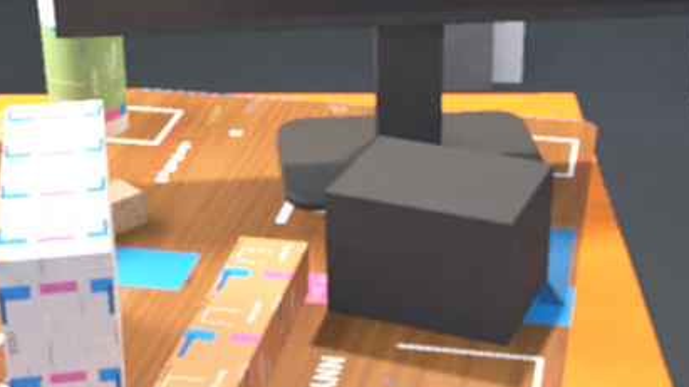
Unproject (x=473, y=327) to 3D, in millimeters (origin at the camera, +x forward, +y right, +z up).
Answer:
(992, 87, -90)

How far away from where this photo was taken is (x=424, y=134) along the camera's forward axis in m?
1.251

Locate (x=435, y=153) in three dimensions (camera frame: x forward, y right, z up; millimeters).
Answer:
(1047, 64, 29)

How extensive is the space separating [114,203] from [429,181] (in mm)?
265

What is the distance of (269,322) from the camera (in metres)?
0.947

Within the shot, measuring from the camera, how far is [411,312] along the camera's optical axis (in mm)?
1007

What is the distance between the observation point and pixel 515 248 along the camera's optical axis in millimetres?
965

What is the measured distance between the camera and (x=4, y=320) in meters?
0.788

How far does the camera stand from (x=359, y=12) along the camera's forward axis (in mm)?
1187

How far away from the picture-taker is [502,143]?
4.148 ft

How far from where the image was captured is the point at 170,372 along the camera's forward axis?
89.6 cm

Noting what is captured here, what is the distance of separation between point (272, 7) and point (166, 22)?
0.084 m

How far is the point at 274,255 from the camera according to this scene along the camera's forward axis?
1026 millimetres

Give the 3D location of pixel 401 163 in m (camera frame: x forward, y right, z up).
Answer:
(1.032, 0.040, 0.021)
